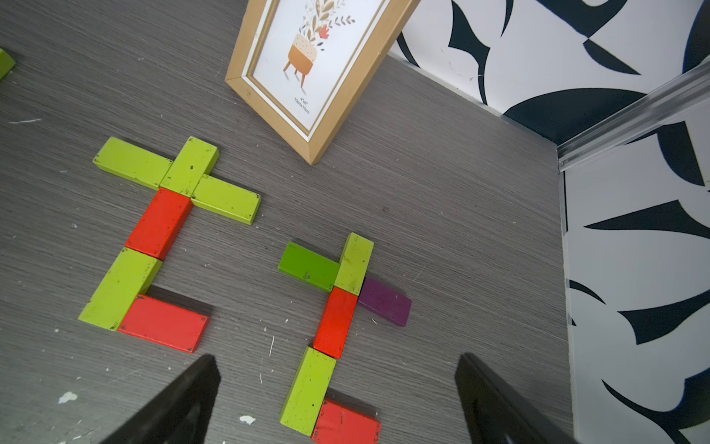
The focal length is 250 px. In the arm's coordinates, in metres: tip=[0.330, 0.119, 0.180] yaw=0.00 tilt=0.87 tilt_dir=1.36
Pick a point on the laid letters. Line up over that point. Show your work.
Laid letters: at (159, 222)
Going straight down, the gripper lands at: (303, 344)
Gap right in the image ≈ -0.140 m
Gap up in the image ≈ 0.097 m
Image right, in the arm's axes = (cos(yaw), sin(yaw)) = (cos(0.00), sin(0.00)) = (1.000, 0.000)
Image up, in the arm's axes = (-sin(yaw), cos(yaw)) = (0.000, 1.000)
Move = gap right × image right + gap up × image up = -0.140 × (1.000, 0.000) + 0.097 × (0.000, 1.000) = (-0.140, 0.097) m
New position = tip + move = (0.330, 0.119) + (-0.140, 0.097) = (0.190, 0.216) m
Length of the move = √((-0.140)² + 0.097²) = 0.170 m
Lined up to begin with (within 0.02 m)? 0.170 ≥ 0.02, so no
